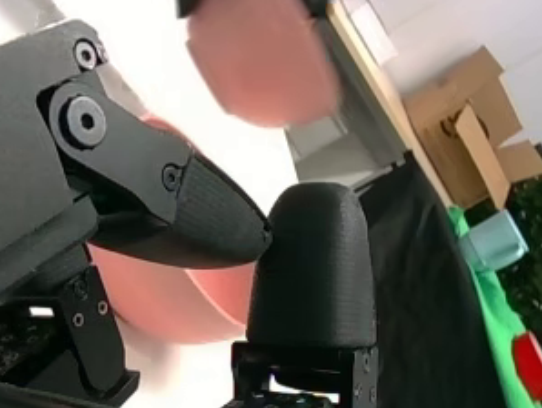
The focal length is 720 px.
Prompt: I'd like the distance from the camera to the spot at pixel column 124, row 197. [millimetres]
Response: 100 millimetres

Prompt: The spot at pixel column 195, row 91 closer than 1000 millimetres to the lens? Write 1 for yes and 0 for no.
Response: 1

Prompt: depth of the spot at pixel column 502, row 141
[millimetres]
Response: 2421 millimetres

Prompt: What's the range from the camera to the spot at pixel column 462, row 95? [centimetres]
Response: 224.2 centimetres

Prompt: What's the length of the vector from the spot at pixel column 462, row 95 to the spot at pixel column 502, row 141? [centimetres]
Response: 28.4 centimetres

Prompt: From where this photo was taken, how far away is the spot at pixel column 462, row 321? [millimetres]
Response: 1021 millimetres

